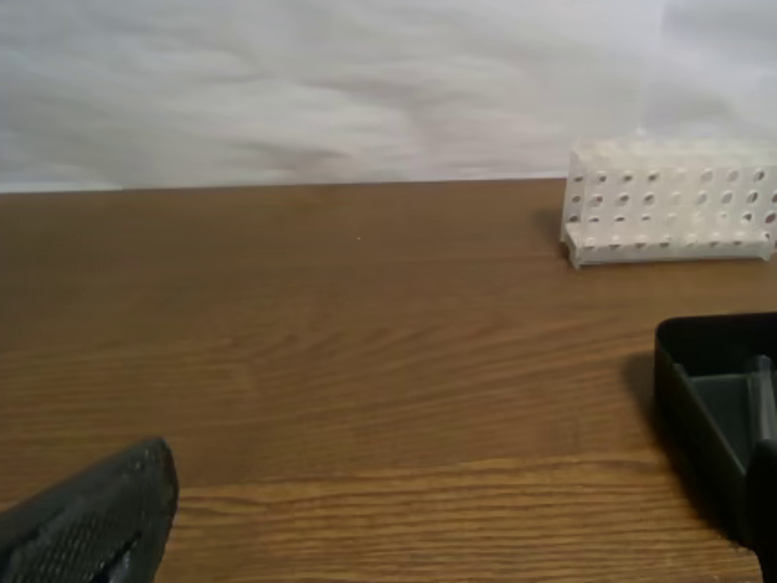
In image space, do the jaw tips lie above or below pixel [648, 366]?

below

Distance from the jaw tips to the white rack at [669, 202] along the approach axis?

36.8 centimeters

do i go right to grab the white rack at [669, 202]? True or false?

true

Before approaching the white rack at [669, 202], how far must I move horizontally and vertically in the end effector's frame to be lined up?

15.9 centimeters right, 8.9 centimeters down

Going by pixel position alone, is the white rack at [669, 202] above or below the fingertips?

above

